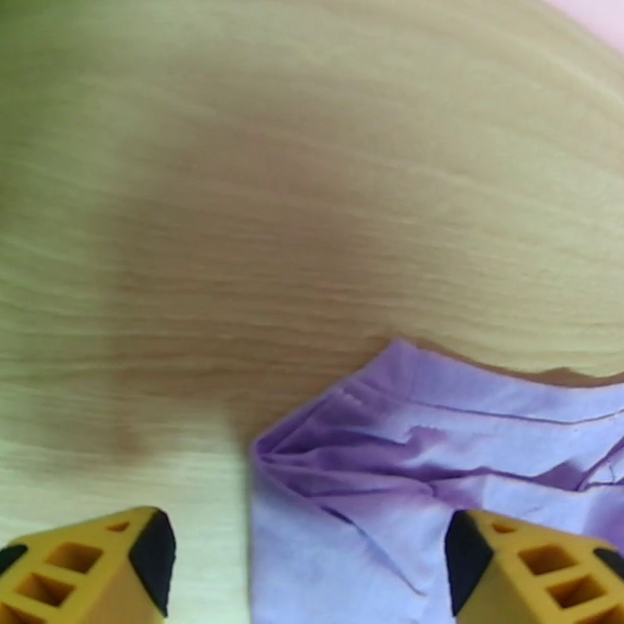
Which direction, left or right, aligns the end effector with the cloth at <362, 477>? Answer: Right, I think.
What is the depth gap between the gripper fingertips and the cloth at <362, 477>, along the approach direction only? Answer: The cloth at <362, 477>: 2.6 cm.
